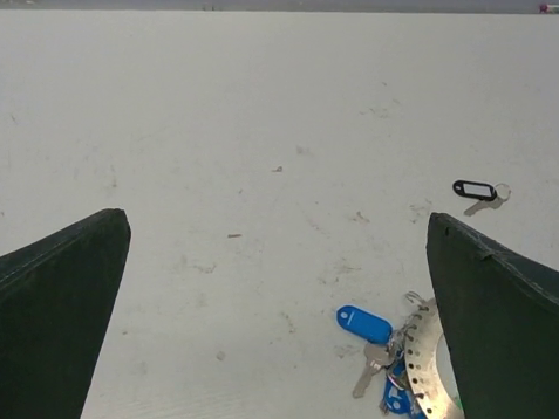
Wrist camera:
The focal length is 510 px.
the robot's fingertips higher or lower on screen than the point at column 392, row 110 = lower
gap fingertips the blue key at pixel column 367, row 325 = 31 centimetres
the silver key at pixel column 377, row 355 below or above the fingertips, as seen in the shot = below
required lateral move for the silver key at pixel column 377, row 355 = right
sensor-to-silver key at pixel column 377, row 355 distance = 41 centimetres
